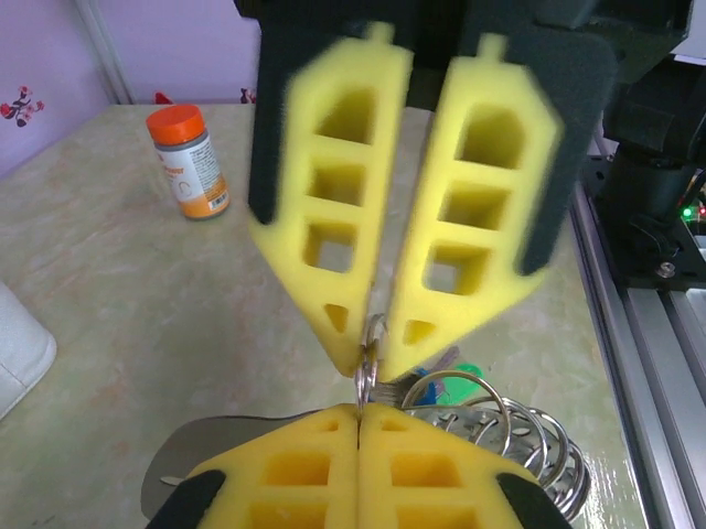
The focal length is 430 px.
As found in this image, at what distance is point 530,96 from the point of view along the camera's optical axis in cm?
7.0

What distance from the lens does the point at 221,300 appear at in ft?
1.233

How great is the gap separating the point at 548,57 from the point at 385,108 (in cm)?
2.7

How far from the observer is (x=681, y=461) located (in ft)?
0.820

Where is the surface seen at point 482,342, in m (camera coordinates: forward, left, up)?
(0.320, -0.096, -0.058)

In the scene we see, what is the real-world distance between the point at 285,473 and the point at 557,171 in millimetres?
68

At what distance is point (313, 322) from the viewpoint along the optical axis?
0.085m

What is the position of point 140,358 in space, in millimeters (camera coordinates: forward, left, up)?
(336, 166, -74)

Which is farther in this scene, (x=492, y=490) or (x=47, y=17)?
(x=47, y=17)

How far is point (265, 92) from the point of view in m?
0.075

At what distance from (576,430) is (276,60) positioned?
280mm

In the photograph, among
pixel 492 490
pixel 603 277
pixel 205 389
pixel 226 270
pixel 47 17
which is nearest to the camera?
pixel 492 490

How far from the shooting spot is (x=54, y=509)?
257mm

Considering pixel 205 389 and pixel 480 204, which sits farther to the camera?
pixel 205 389

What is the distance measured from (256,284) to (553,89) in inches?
13.44

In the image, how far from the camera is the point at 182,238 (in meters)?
0.448

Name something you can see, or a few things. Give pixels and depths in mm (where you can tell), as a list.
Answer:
- blue key (429,393): 278 mm
- keyring (370,369)

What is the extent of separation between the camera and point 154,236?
45.3cm
